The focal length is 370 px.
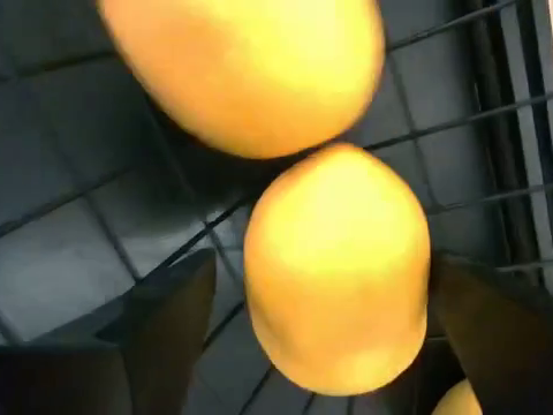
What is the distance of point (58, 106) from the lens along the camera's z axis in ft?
0.424

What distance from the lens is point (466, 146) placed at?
0.152 meters

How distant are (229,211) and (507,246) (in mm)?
128

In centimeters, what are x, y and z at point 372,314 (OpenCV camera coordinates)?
(2.5, 2.8, 9.7)

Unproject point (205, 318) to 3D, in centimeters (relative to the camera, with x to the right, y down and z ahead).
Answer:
(-1.8, 2.8, 9.7)

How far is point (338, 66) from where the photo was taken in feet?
0.274

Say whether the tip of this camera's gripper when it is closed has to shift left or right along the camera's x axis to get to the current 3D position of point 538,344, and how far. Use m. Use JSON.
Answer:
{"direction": "right", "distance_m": 0.030}

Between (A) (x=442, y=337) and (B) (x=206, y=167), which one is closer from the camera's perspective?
(B) (x=206, y=167)

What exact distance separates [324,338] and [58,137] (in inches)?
4.32

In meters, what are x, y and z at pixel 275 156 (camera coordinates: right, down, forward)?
(0.000, -0.014, 0.102)

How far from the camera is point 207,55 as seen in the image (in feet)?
0.262

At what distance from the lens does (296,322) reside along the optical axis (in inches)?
3.94

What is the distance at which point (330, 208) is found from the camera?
0.313 ft

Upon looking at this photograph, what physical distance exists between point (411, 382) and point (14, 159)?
197 millimetres

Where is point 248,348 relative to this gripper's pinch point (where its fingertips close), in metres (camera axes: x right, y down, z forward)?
(-0.029, 0.043, 0.056)

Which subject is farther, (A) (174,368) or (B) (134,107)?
(B) (134,107)

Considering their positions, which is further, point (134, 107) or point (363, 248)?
point (134, 107)

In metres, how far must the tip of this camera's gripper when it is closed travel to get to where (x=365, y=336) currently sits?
0.020

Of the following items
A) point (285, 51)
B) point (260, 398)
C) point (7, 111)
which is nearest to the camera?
point (285, 51)

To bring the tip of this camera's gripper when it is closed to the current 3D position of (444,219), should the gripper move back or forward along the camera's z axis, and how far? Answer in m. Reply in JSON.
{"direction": "forward", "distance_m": 0.054}

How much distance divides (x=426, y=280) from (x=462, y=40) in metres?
0.095

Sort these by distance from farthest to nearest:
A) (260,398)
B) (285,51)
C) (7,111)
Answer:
(260,398)
(7,111)
(285,51)

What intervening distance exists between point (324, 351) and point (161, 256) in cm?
7.6

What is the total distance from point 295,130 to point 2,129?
0.336 feet

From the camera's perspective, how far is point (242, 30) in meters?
0.075

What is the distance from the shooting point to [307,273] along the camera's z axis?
0.095 metres

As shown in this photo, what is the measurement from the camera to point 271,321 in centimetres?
10.4
